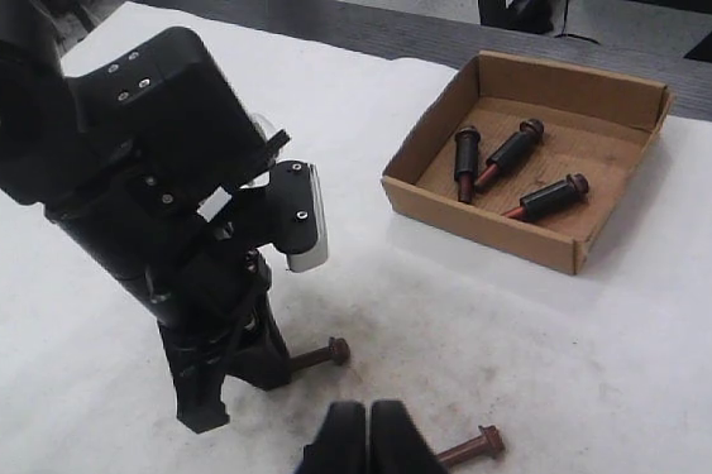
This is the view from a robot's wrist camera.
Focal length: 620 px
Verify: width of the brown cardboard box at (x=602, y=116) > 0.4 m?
no
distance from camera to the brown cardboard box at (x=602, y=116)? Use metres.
0.492 m
